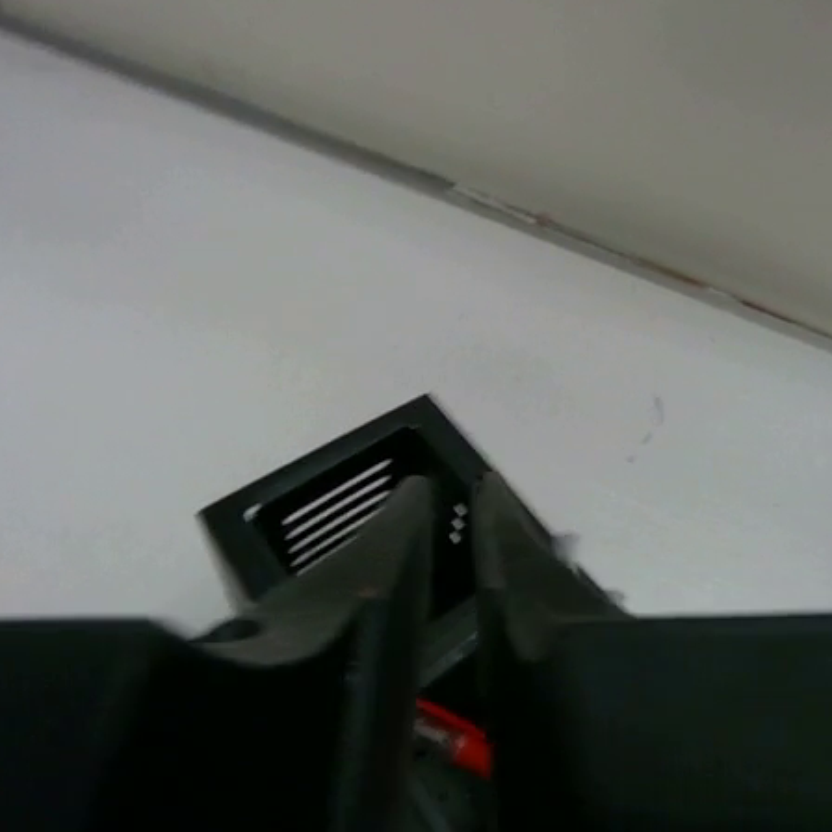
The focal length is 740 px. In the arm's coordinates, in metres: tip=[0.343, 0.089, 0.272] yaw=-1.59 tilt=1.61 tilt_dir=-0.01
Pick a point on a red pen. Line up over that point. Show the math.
Red pen: at (448, 740)
Spot straight below the gripper: (409, 795)
Offset right in the image ≈ 0.009 m
Offset up in the image ≈ -0.011 m, ignoring height (the point only appears above the landing spot because of the viewpoint)
Image right, in the arm's axes = (cos(yaw), sin(yaw)) = (cos(-1.59), sin(-1.59)) = (-0.019, -1.000)
Image up, in the arm's axes = (-sin(yaw), cos(yaw)) = (1.000, -0.019)
Move = offset right × image right + offset up × image up = 0.009 × (-0.019, -1.000) + (-0.011) × (1.000, -0.019) = (-0.011, -0.009) m
Target = tip + move = (0.343, 0.089) + (-0.011, -0.009) = (0.332, 0.080) m
Distance to move = √((-0.011)² + (-0.009)²) = 0.014 m
Lined up before the move (within 0.02 m)? 0.014 < 0.02, so yes
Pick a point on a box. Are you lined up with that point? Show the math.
Box: at (454, 502)
Spot straight below the gripper: (409, 795)
Offset right in the image ≈ 0.009 m
Offset up in the image ≈ 0.077 m
Image right, in the arm's axes = (cos(yaw), sin(yaw)) = (cos(-1.59), sin(-1.59)) = (-0.019, -1.000)
Image up, in the arm's axes = (-sin(yaw), cos(yaw)) = (1.000, -0.019)
Move = offset right × image right + offset up × image up = 0.009 × (-0.019, -1.000) + 0.077 × (1.000, -0.019) = (0.077, -0.010) m
Target = tip + move = (0.343, 0.089) + (0.077, -0.010) = (0.420, 0.079) m
Distance to move = √(0.077² + (-0.010)²) = 0.078 m
Lined up (within 0.02 m)? 0.078 ≥ 0.02, so no
